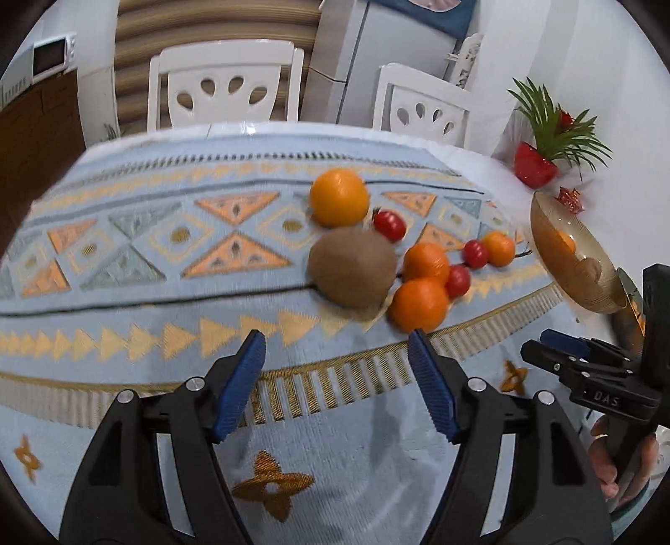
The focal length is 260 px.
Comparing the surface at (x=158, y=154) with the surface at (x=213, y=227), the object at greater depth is the surface at (x=158, y=154).
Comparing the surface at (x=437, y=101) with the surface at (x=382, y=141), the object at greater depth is the surface at (x=437, y=101).
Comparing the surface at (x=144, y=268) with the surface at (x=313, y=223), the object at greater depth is the surface at (x=313, y=223).
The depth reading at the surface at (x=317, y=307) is 17.8 centimeters.
